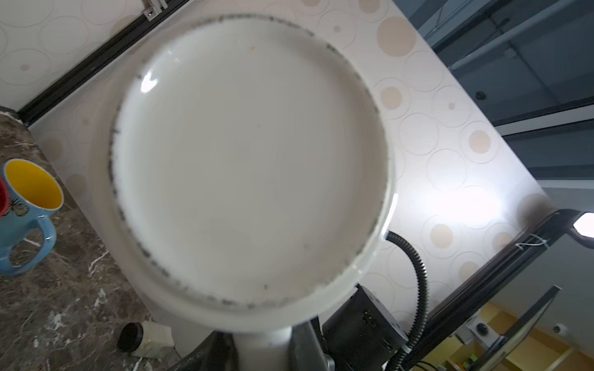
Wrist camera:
Operator: depth from camera for the spot at pixel [400, 126]
Robot: 30.0 inches.
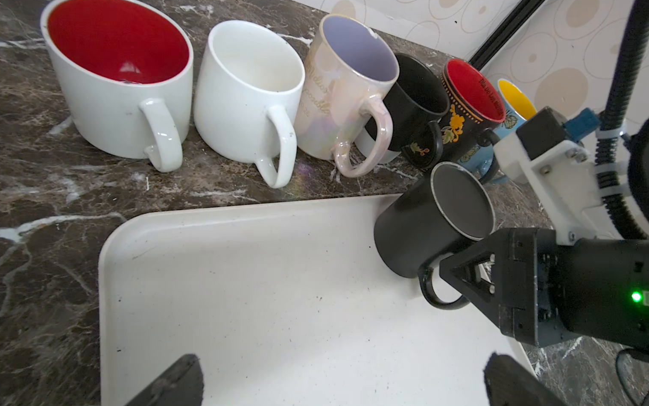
Operator: depth from camera for the spot at pixel [458, 182]
Robot: 10.2 inches.
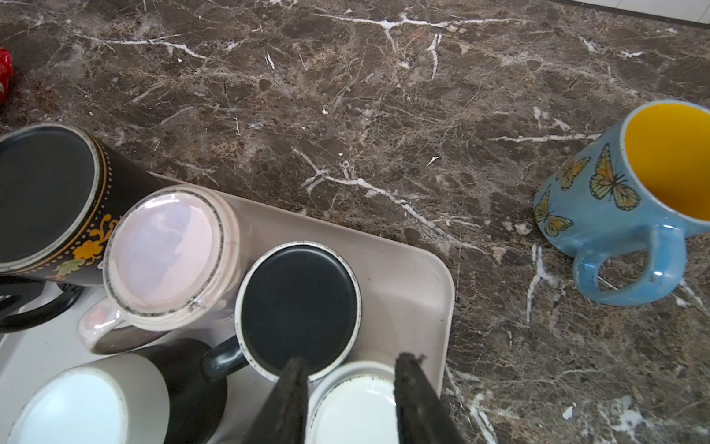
Operator: depth from camera for the spot at pixel [488, 312]
Robot: 10.9 inches.
